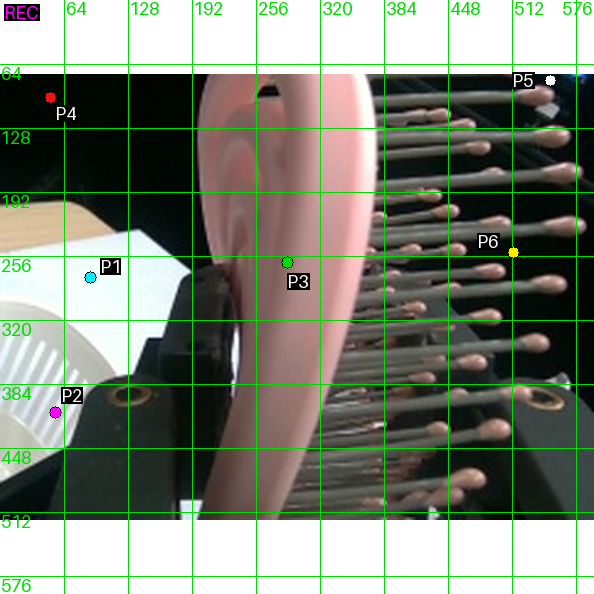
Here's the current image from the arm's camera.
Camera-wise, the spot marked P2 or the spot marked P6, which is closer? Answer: The spot marked P2
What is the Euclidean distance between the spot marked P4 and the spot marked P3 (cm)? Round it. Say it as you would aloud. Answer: One hundred sixty-five centimetres
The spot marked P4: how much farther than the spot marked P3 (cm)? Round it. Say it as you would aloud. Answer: One hundred thirty-eight centimetres
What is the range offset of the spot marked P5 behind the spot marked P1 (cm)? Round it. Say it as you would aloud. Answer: Sixty-eight centimetres
